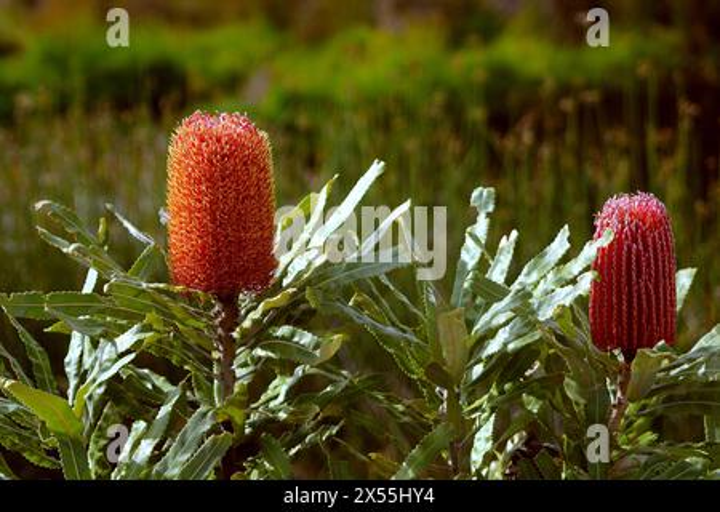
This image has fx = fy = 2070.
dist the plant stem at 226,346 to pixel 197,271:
7 cm.
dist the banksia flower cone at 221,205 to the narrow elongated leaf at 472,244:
20 cm.
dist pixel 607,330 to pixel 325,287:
19 cm.
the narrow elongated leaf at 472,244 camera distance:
145 cm.
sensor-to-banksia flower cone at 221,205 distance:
135 cm.
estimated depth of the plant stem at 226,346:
141 cm.
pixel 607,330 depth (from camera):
138 cm.
